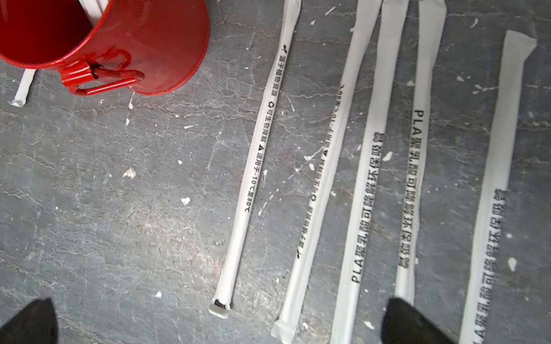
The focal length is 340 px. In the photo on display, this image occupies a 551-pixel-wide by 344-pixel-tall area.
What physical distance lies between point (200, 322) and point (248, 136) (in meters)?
0.134

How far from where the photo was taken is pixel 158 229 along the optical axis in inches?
10.31

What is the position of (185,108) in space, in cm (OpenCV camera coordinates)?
(-7.0, -4.6, 24.9)

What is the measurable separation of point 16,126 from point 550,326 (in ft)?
1.333

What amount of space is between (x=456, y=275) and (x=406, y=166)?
66mm

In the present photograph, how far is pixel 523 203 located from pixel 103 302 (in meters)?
0.299

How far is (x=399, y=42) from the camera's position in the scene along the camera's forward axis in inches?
8.73

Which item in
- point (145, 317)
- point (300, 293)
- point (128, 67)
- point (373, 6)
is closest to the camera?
point (128, 67)

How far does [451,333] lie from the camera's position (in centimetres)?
23.7

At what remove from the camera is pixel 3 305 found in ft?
0.962

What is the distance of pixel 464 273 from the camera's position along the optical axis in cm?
23.2

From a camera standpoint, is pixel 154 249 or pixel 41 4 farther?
pixel 154 249

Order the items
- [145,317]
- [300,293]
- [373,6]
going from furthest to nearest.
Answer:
[145,317] → [300,293] → [373,6]

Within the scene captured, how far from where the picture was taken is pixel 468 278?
232 millimetres

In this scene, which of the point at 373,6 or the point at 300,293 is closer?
the point at 373,6

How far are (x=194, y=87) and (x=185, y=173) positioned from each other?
6.2cm

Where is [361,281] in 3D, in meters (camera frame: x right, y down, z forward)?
(0.052, 0.064, 0.241)

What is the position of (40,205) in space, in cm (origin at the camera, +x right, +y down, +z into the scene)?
(-20.8, 2.8, 27.8)

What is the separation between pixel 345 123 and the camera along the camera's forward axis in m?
0.232

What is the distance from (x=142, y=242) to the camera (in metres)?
0.265

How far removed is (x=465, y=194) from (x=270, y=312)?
0.473 feet

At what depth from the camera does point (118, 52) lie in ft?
0.509

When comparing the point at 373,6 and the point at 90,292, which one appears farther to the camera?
the point at 90,292
